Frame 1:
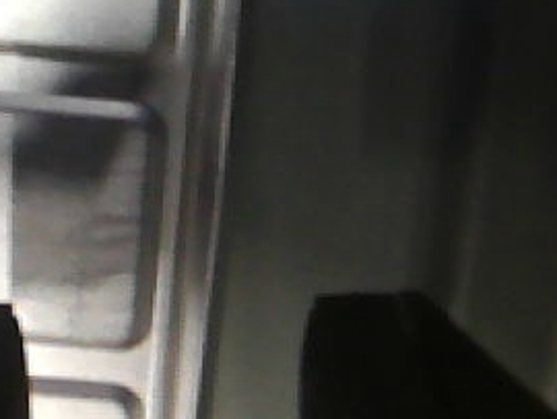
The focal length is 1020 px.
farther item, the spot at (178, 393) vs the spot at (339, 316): The spot at (178, 393)
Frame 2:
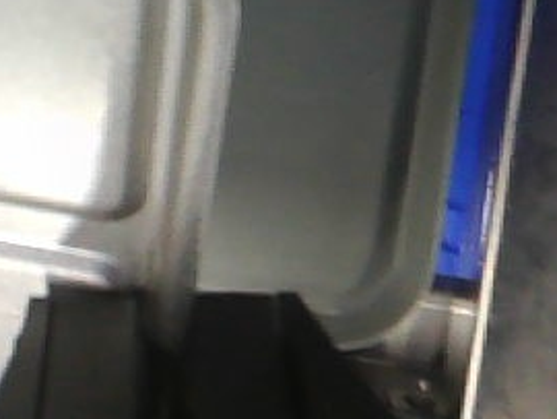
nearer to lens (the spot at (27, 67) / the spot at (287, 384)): The spot at (287, 384)
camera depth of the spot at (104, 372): 97 millimetres
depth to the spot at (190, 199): 122 millimetres
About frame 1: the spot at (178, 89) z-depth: 138 millimetres
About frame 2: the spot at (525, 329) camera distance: 325 millimetres
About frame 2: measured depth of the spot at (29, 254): 130 millimetres
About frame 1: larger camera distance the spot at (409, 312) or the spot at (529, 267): The spot at (529, 267)
